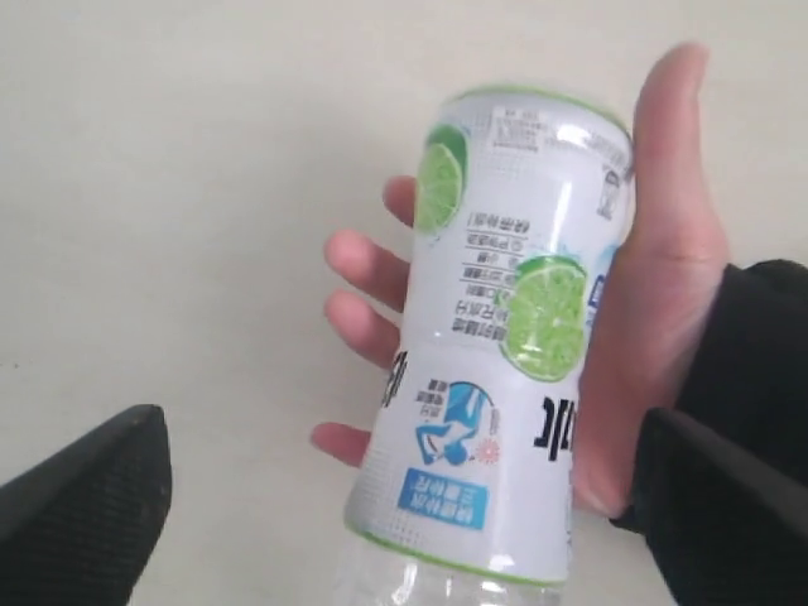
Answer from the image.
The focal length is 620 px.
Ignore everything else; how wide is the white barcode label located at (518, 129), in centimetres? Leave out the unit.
1.3
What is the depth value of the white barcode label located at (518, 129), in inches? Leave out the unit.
5.9
